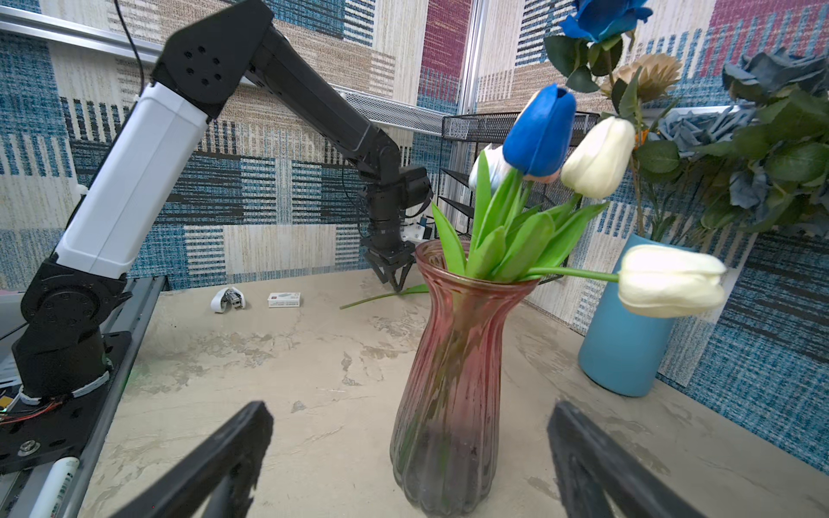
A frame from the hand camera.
Question: If a sensor reports each object's distance from the lens in meters, which reading would be lower, the blue vase located at 626,340 or the pink vase located at 444,437?
Answer: The pink vase

Question: To turn away from the blue vase located at 626,340, should the wrist camera pan left or right?
Answer: Left

Question: If the blue vase located at 626,340 swapped spots with whatever lies at the centre of the frame, would the blue vase located at 626,340 head right or left?
Answer: Left

Question: If the blue vase located at 626,340 gets picked up only if it is not closer to the camera than the pink vase located at 444,437, does the blue vase located at 626,340 get picked up?
Answer: Yes

